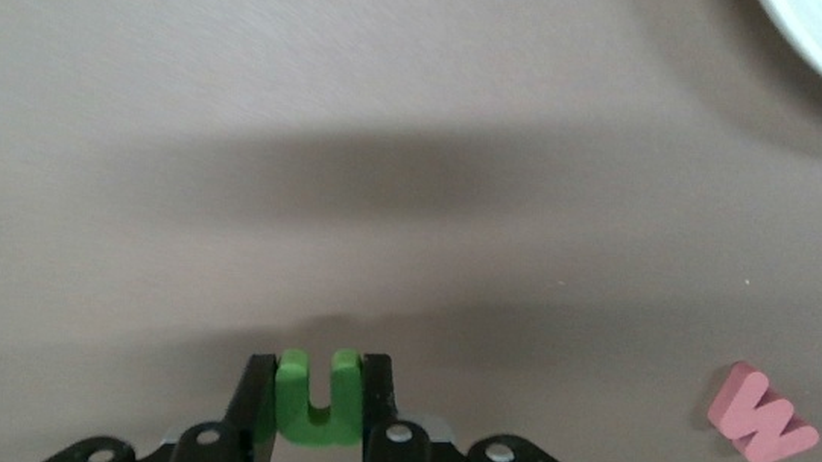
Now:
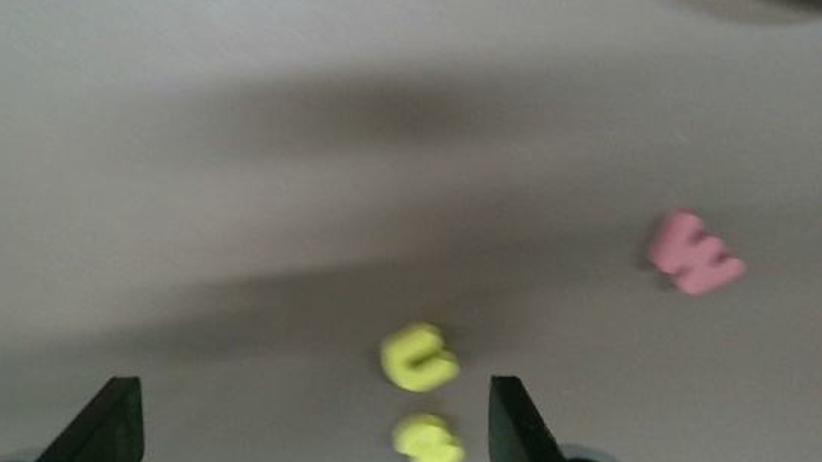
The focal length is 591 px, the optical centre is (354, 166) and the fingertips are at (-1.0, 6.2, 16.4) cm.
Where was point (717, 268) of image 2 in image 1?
[787, 436]
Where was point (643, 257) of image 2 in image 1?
[700, 415]
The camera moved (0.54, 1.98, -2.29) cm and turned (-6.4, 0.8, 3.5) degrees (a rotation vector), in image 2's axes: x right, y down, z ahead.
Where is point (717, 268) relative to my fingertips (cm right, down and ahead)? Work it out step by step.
Match in image 1: (787, 436)
Lens distortion: small
Corrected for the turn = (787, 436) rotated by (6.4, -0.8, -3.5) degrees = (770, 333)
Shift in y = 333 - 268 = 65 px
Pixels from centre = 333 - 166 = 167 px
Depth = (focal length * move down - pixels from centre * move ahead) / shift = (591 * 1.98 - 167 * (-2.29)) / 65 = (1170.18 - (-382.43)) / 65 = 1552.61 / 65 = 23.9 cm
Right of the camera ~ 14.9 cm
Down from the camera ~ 4.2 cm
From the fingertips = (right, down, depth) - fingertips = (14.9, 4.2, 23.9) - (-1.0, 6.2, 16.4) = (15.9, -2.0, 7.5) cm
Would closing now pinch that exact spot? no
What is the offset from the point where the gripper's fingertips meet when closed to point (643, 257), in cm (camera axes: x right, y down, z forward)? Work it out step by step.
Match in image 1: (700, 415)
Lens distortion: small
Corrected for the turn = (700, 415) rotated by (6.4, -0.8, -3.5) degrees = (688, 319)
Shift in y = 319 - 257 = 62 px
Pixels from centre = 319 - 166 = 153 px
Depth = (focal length * move down - pixels from centre * move ahead) / shift = (591 * 1.98 - 153 * (-2.29)) / 62 = (1170.18 - (-350.37)) / 62 = 1520.55 / 62 = 24.5 cm
Right of the camera = (x - centre x) * depth / focal length = (643 - 354) * 24.5 / 591 = 12.0 cm
Down from the camera = (y - centre y) * depth / focal length = (257 - 166) * 24.5 / 591 = 3.8 cm
From the fingertips = (right, down, depth) - fingertips = (12.0, 3.8, 24.5) - (-1.0, 6.2, 16.4) = (13.0, -2.4, 8.1) cm
Would closing now pinch that exact spot? no
